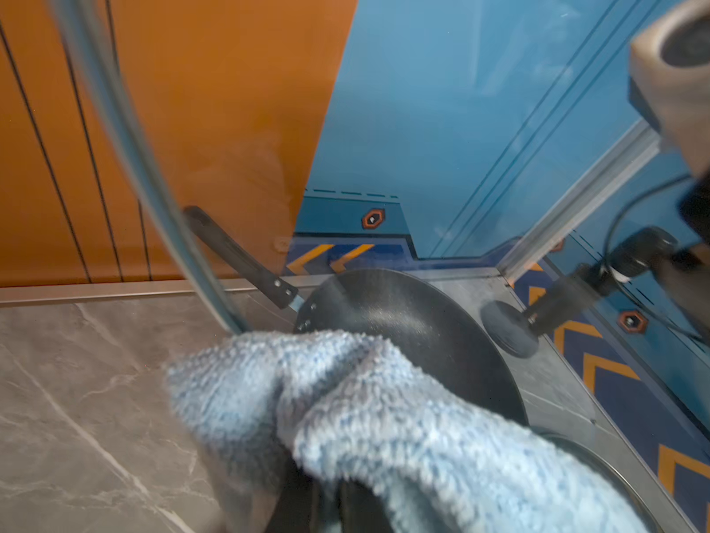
Query: what is distance of the surface at <207, 127> to the camera
(Unit: millimeters) Roughly is fine.
Result: 303
Query: Need to know the nearer one: the surface at <36, 342> or the surface at <165, 267>.
Result: surface at <36, 342>
Query: Along the viewing direction, how far away is the surface at <401, 394>? (Unit: millimeters) Roughly is fine.
Result: 74
